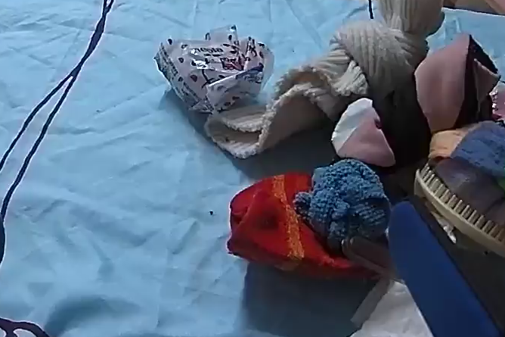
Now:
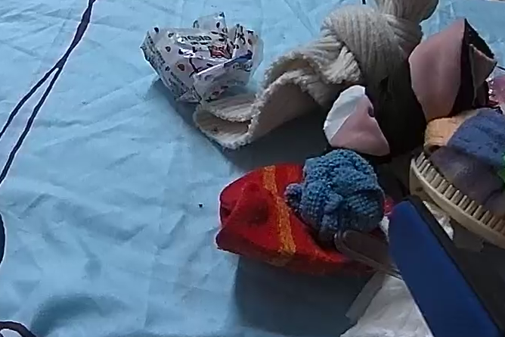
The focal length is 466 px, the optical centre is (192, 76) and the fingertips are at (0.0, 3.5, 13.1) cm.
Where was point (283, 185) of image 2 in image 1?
[292, 193]
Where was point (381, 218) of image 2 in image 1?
[386, 225]
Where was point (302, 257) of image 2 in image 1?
[310, 262]
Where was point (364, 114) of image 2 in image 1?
[371, 126]
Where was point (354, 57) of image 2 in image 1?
[362, 71]
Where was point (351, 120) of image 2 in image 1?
[359, 132]
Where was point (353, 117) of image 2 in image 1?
[360, 129]
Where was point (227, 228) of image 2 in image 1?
[237, 234]
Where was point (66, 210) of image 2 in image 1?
[80, 215]
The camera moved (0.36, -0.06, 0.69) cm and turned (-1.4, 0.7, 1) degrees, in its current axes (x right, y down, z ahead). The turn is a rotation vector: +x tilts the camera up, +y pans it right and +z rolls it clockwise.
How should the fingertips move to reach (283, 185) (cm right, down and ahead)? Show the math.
Match in image 1: (292, 193)
Lens distortion: small
Corrected for the turn = (292, 193) rotated by (1.4, -0.7, -1) degrees = (287, 179)
Disparity in y = 179 - 185 = -6 px, too small to triangulate
Depth ≈ 19.7 cm
Right of the camera ≈ 4.0 cm
Down from the camera ≈ 4.8 cm
Offset = (right, down, depth) - fingertips = (4.0, 4.8, 19.7) - (0.0, 3.5, 13.1) = (4.0, 1.3, 6.6) cm
Would closing now pinch that exact spot? no
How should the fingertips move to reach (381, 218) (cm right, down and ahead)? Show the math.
Match in image 1: (386, 225)
Lens distortion: too large to triangulate
Depth ≈ 15.6 cm
Right of the camera ≈ 7.0 cm
Down from the camera ≈ 5.2 cm
Offset = (right, down, depth) - fingertips = (7.0, 5.2, 15.6) - (0.0, 3.5, 13.1) = (7.0, 1.7, 2.5) cm
Would closing now pinch that exact spot? no
